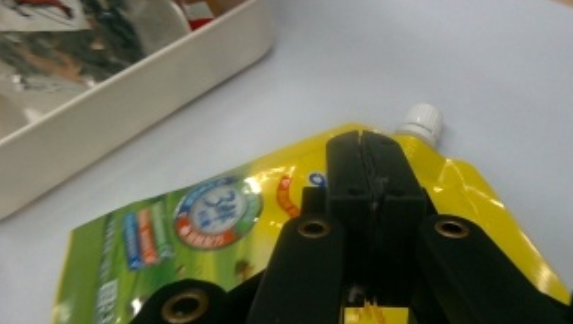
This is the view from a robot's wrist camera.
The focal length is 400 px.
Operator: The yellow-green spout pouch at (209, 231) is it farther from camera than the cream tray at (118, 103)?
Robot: no
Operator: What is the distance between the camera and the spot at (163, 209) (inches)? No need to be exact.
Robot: approx. 8 in
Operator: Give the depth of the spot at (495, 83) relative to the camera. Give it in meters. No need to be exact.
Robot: approx. 0.22 m
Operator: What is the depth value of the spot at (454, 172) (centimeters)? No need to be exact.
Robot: approx. 19 cm
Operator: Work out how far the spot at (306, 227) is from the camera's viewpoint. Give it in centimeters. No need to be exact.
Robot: approx. 7 cm
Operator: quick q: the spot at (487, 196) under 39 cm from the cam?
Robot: yes
